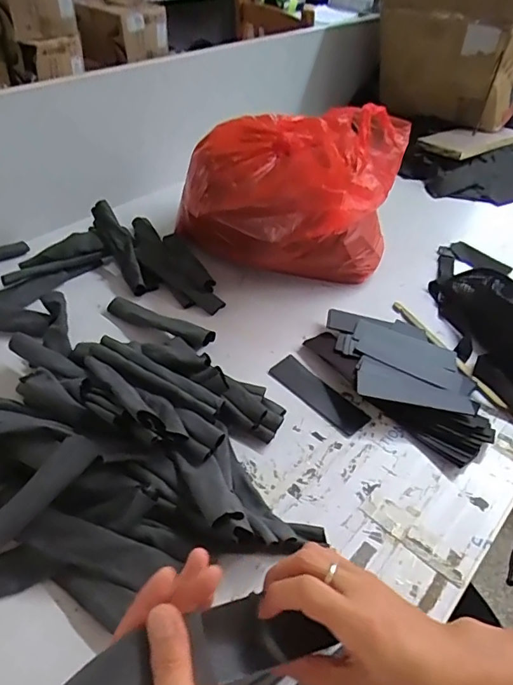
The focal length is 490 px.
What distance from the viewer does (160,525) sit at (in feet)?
1.64

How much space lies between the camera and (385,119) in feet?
2.52

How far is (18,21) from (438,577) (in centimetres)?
216.2

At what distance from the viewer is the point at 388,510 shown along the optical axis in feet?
1.84

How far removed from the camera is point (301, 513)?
547 millimetres

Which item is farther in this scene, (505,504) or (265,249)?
(265,249)

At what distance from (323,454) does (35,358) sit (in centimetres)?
39.0

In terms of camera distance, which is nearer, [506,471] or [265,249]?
[506,471]

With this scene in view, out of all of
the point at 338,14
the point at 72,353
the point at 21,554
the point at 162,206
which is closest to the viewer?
the point at 21,554

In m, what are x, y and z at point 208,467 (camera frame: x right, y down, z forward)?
(-0.051, 0.134, 0.525)

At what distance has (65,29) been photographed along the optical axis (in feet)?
6.23

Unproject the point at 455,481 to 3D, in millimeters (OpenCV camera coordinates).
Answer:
(243, 169, 596)

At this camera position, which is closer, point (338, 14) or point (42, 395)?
point (42, 395)

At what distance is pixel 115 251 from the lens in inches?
32.73

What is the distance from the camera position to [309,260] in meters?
0.79

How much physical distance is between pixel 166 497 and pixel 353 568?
0.23m

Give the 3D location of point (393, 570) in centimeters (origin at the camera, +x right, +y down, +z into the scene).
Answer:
(14.4, 23.8, 51.0)

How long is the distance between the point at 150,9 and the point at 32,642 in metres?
2.44

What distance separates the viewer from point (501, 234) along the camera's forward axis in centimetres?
109.5

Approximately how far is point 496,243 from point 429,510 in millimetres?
760

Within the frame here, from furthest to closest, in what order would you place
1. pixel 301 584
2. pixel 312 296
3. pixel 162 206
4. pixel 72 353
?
1. pixel 162 206
2. pixel 312 296
3. pixel 72 353
4. pixel 301 584

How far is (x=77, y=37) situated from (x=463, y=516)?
220.1cm

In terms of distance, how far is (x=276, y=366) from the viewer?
0.71 metres
